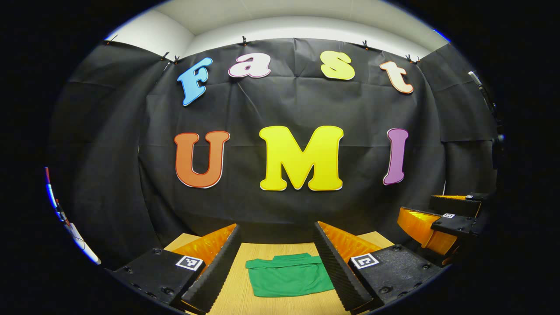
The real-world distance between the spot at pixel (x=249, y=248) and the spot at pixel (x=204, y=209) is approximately 265 mm.
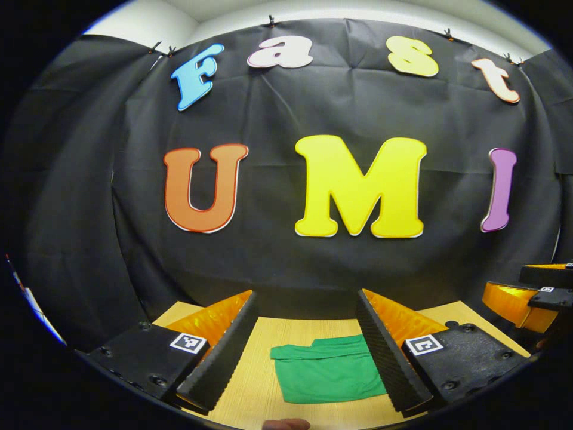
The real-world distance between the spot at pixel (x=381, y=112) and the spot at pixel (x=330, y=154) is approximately 181 mm.
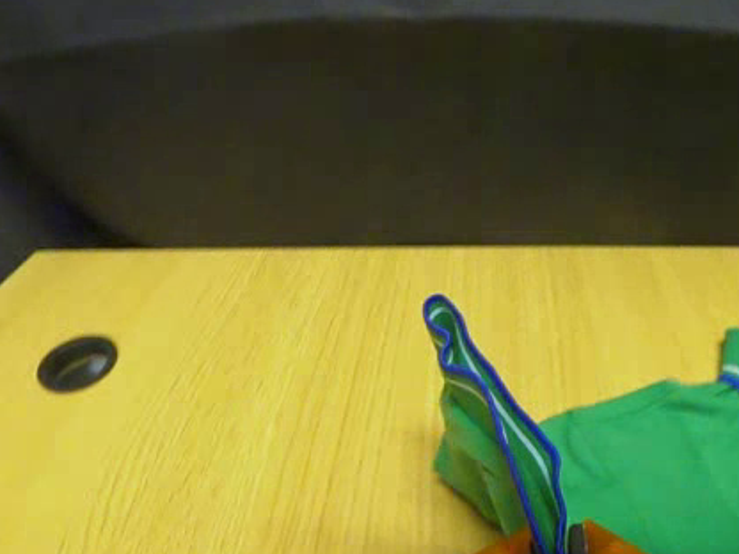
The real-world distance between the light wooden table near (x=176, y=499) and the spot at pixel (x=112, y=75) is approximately 274 mm.
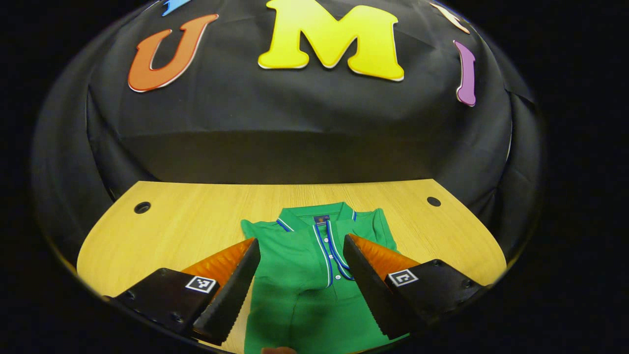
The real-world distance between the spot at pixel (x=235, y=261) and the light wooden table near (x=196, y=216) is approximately 304 mm.
